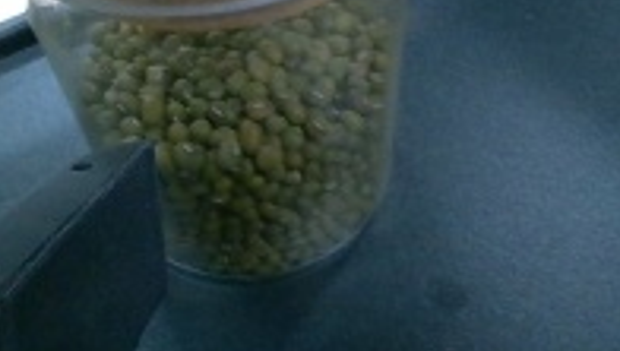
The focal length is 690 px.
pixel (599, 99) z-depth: 17.4 centimeters
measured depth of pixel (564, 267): 14.8 centimeters
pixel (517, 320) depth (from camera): 14.2 centimeters
